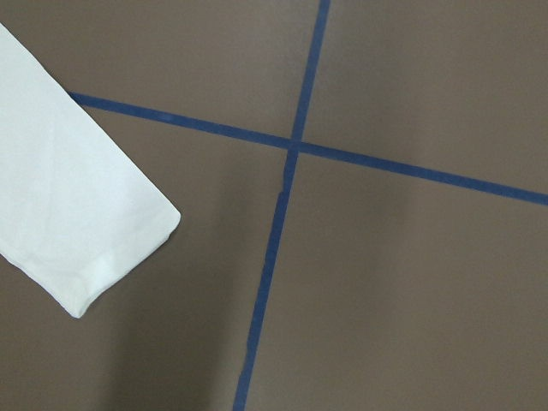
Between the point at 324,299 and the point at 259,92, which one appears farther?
the point at 259,92

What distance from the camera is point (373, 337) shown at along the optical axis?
34.7 centimetres

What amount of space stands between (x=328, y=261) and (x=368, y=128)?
0.13 meters

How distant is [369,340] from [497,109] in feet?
0.82

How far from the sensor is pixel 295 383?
13.42 inches

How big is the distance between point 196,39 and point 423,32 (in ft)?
0.73

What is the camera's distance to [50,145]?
0.38 metres

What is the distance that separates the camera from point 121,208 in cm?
36.4

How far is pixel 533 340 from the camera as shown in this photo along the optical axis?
0.35 m

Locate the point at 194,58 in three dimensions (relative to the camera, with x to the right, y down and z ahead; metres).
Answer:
(-0.078, -0.141, 0.384)

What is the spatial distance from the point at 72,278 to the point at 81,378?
0.09m

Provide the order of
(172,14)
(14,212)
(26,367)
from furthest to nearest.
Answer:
(172,14) → (14,212) → (26,367)

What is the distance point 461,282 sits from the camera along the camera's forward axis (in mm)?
355

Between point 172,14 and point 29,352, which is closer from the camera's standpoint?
point 29,352

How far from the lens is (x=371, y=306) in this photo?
35.0cm

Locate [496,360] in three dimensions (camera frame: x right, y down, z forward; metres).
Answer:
(0.194, 0.137, 0.346)

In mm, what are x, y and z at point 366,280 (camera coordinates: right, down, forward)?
(82, 68, 354)

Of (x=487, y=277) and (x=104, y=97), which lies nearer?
(x=487, y=277)

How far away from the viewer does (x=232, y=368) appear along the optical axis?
1.126 ft

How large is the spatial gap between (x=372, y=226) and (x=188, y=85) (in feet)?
0.72

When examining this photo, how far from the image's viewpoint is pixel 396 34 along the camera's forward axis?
38.7cm

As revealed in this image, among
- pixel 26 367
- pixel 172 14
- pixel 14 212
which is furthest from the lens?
pixel 172 14

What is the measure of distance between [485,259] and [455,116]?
136mm
